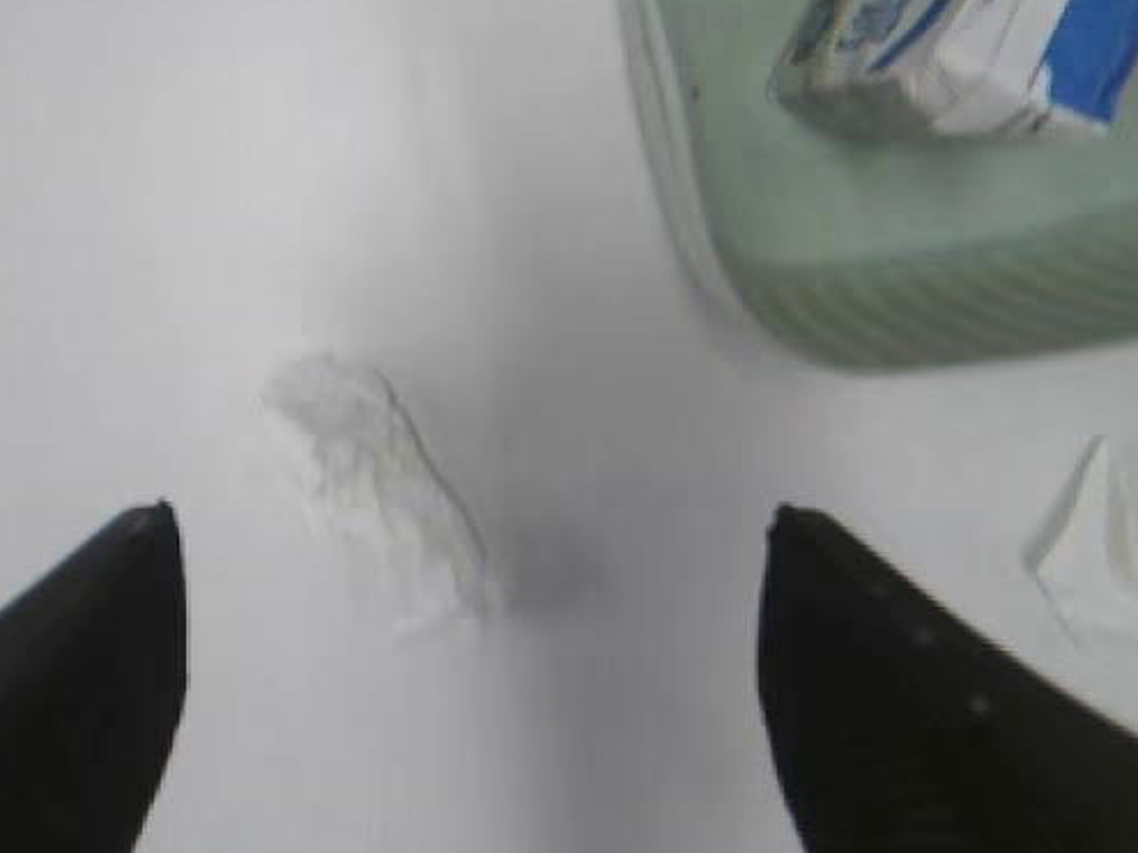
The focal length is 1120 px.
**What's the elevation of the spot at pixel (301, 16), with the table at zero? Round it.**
around 0 cm

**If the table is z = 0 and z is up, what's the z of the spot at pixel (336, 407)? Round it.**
around 2 cm

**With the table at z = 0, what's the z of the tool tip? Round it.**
around 21 cm

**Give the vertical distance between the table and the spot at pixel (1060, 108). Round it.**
around 11 cm

